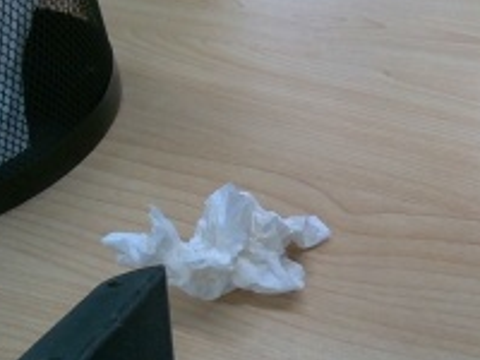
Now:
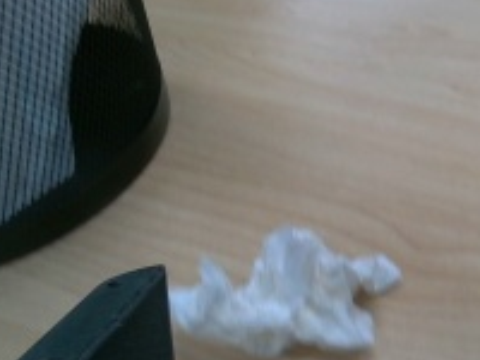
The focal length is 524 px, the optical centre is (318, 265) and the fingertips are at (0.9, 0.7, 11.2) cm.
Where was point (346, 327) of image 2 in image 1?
[279, 274]
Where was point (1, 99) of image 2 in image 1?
out of view
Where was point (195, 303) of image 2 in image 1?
[145, 244]
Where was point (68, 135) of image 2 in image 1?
[21, 113]
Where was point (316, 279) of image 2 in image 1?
[252, 232]
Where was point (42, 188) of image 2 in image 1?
out of view
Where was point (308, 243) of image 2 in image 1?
[245, 199]
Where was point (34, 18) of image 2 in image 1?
out of view
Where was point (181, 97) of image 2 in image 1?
[132, 80]
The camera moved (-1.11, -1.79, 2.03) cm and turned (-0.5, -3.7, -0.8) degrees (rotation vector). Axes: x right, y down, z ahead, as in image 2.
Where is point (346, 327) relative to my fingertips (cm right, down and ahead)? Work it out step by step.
Same point in image 1: (279, 274)
Lens distortion: small
Corrected for the turn = (279, 274) rotated by (0.5, 3.7, 0.8) degrees = (313, 269)
Disparity in y = 269 − 327 = -58 px
Pixels from centre = 269 − 265 = 4 px
Depth = (focal length × move down − pixels from centre × move ahead) / disparity = (524 × (-1.79) − 4 × 2.03) / (-58) = (-937.96 − 8.12) / (-58) = -946.08 / (-58) = 16.3 cm
Right of the camera = (x − centre x) × depth / focal length = (346 − 318) × 16.3 / 524 = 0.9 cm
Down from the camera = (y − centre y) × depth / focal length = (327 − 265) × 16.3 / 524 = 1.9 cm
Offset = (right, down, depth) − fingertips = (0.9, 1.9, 16.3) − (0.9, 0.7, 11.2) = (0.0, 1.2, 5.1) cm
Is that point where the fingertips would close? no
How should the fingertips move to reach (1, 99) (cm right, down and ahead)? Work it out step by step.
Same point in image 1: out of view, so can't triangulate
Depth by eye ≈ 18.5 cm
Right of the camera = (x − centre x) × depth / focal length = (1 − 318) × 18.5 / 524 = -11.2 cm
Down from the camera = (y − centre y) × depth / focal length = (99 − 265) × 18.5 / 524 = -5.9 cm
Offset = (right, down, depth) − fingertips = (-11.2, -5.9, 18.5) − (0.9, 0.7, 11.2) = (-12.1, -6.6, 7.3) cm
Is that point where the fingertips would close? no
